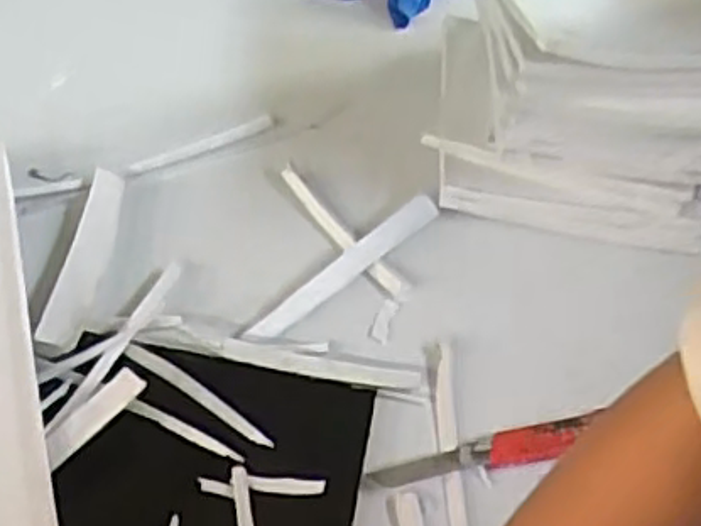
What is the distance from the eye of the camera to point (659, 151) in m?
0.750

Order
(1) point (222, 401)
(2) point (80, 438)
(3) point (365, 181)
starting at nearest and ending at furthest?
(2) point (80, 438) → (1) point (222, 401) → (3) point (365, 181)

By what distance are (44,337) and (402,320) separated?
0.260 m

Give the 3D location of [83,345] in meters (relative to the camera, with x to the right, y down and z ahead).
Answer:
(-0.181, 0.056, 0.629)

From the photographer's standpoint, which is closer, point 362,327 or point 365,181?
point 362,327

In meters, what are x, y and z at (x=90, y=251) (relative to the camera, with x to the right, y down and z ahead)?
(-0.194, -0.009, 0.695)

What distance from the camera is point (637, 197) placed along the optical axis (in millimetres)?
773

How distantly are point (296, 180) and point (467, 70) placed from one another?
0.764 feet

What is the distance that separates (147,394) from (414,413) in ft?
0.610

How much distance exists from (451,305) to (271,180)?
0.196 metres

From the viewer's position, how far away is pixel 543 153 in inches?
29.64

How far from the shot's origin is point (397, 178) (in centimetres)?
86.8

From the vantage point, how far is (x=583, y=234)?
796 mm

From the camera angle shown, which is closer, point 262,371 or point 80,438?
point 80,438

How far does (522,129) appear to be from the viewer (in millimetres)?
740

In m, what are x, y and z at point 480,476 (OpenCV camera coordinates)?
(0.084, 0.138, 0.615)

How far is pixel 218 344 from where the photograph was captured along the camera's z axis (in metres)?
0.659

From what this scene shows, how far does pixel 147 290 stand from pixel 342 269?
0.149 meters

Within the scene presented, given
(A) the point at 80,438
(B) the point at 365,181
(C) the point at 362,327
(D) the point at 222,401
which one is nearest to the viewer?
(A) the point at 80,438

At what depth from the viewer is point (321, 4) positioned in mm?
1038

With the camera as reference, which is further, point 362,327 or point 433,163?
point 433,163

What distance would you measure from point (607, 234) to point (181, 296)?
0.355 metres

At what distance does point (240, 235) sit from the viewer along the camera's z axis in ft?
2.530
